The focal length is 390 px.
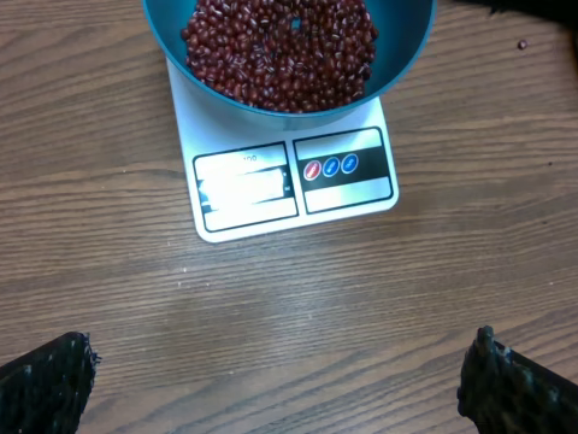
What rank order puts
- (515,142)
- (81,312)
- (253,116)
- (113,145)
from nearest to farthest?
1. (253,116)
2. (81,312)
3. (113,145)
4. (515,142)

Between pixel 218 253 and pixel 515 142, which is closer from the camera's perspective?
pixel 218 253

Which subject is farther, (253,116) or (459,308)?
(459,308)

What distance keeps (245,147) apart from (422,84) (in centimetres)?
16.4

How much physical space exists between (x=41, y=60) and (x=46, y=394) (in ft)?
1.020

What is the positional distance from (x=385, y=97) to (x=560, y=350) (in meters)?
0.243

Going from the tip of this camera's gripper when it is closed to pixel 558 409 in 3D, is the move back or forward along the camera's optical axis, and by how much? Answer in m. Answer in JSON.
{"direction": "back", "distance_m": 0.030}

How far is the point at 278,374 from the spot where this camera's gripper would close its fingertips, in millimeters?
202

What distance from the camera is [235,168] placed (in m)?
0.283

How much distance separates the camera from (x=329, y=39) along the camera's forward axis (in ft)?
0.878

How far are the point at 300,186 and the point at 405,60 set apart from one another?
0.109 m

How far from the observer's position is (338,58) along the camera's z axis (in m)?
0.265

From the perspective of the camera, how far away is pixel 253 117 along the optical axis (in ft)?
0.754

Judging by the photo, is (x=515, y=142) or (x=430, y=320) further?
(x=515, y=142)

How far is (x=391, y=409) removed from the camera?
0.934 feet

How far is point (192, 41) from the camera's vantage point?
26.0cm

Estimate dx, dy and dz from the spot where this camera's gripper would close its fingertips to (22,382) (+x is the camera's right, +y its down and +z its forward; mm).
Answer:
(-46, -4, -25)

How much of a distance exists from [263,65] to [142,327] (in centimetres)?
19.9

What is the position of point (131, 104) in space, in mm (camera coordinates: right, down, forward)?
(-123, -88, 303)

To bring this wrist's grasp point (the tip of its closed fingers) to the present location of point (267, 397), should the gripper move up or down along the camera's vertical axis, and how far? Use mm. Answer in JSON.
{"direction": "down", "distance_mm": 94}

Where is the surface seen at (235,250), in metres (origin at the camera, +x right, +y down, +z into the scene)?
(-0.040, 0.025, 0.292)

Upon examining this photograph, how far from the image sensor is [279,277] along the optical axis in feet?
0.958

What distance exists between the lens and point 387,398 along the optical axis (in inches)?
11.24

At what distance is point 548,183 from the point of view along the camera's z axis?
1.075 feet

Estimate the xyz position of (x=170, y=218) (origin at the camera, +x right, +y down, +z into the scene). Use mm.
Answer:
(-89, 1, 291)

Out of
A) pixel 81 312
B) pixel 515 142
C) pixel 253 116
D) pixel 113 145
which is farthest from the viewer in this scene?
pixel 515 142

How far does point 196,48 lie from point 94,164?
0.382 feet
